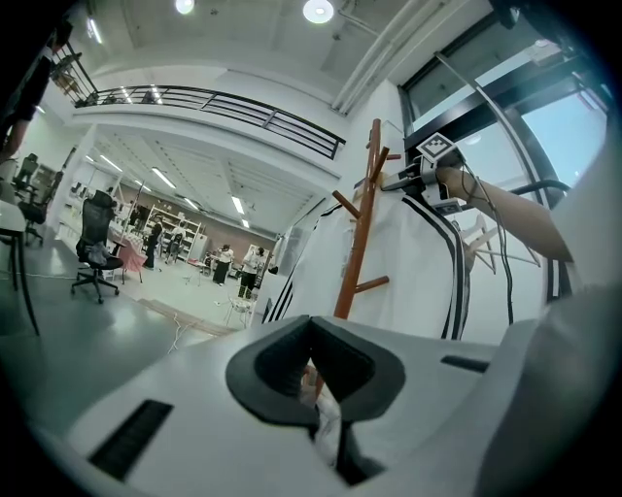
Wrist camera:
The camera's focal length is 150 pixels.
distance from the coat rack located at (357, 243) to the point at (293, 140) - 2.69 m
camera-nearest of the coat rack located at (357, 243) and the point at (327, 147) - the coat rack located at (357, 243)
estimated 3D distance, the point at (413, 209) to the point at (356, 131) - 2.88 m
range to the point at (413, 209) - 0.29 m
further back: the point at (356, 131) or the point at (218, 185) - the point at (218, 185)
